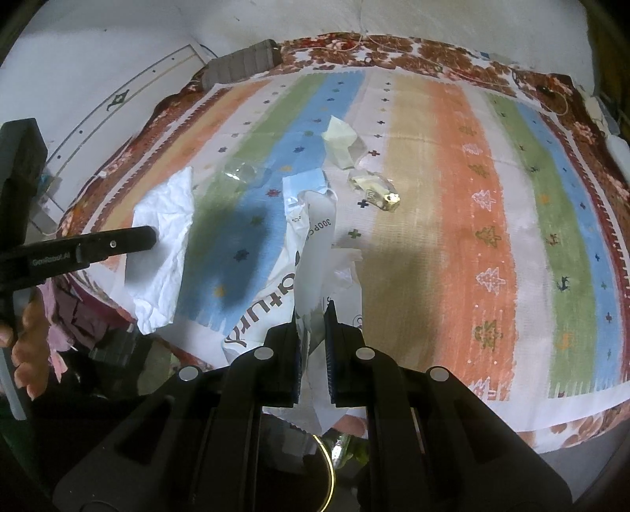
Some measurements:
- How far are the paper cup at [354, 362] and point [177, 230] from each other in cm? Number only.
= not in frame
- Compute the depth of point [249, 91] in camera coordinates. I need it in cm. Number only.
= 70.3
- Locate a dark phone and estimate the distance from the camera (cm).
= can't see any dark phone
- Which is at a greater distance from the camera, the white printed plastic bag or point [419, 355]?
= point [419, 355]
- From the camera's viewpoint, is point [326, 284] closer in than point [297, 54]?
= yes
